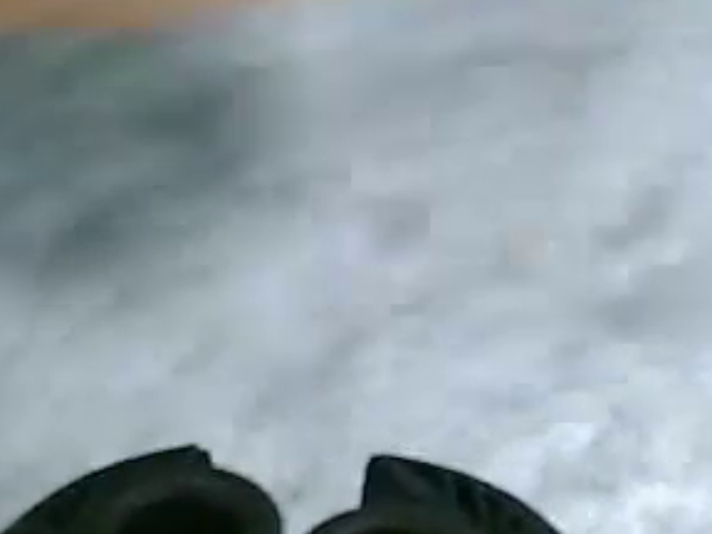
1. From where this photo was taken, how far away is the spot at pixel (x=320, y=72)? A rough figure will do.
Looks like 5 in.
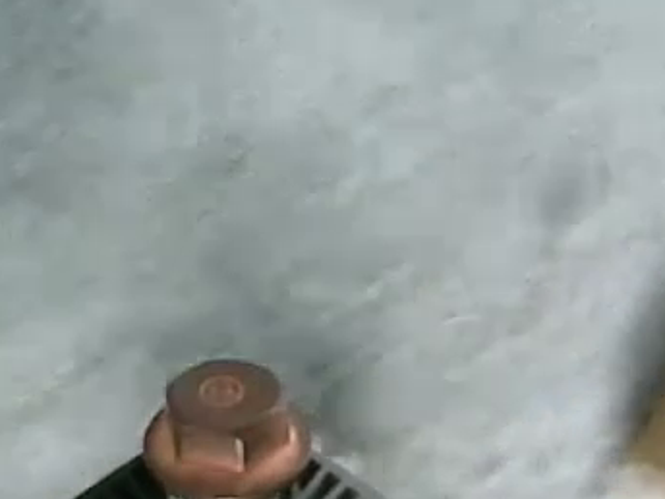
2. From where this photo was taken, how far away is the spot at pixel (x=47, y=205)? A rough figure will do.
Looks like 8 in.
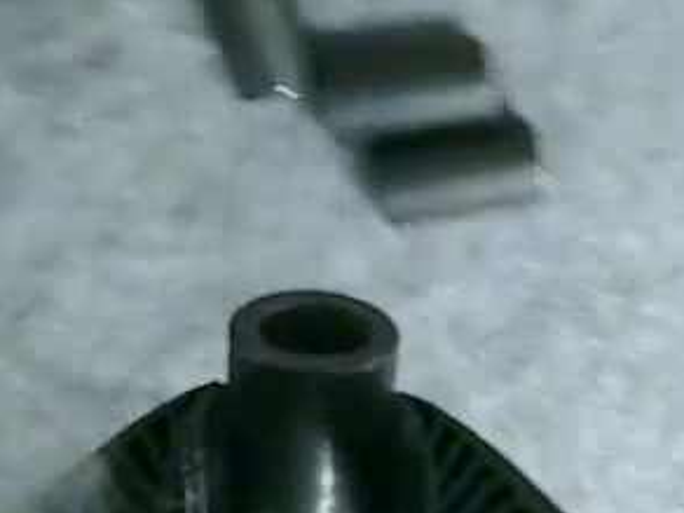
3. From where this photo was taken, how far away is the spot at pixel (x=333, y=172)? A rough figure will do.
Looks like 9 in.
